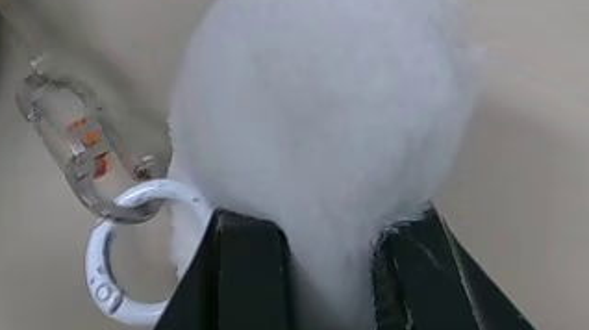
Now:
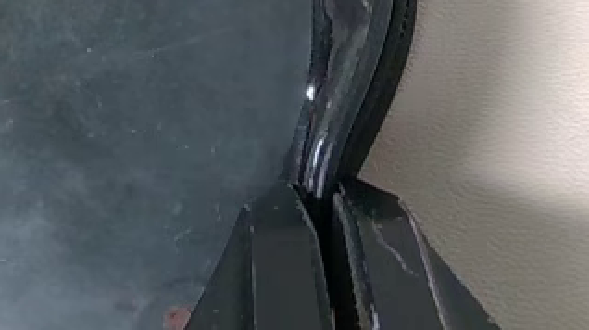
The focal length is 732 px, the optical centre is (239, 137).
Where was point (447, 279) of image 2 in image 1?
on the gripper
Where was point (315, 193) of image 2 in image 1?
on the gripper
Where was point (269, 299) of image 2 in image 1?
on the gripper
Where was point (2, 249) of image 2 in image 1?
out of view
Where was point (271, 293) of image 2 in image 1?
on the gripper
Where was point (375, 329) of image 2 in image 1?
on the gripper
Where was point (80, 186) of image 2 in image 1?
out of view
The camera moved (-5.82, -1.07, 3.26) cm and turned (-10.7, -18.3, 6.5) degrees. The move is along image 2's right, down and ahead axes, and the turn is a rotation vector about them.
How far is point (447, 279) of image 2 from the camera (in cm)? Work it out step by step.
Same point in image 1: it moves with the camera, so can't triangulate
Estimated depth ≈ 7.2 cm
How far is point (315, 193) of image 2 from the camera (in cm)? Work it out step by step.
Same point in image 1: it moves with the camera, so can't triangulate
Estimated depth ≈ 9.0 cm
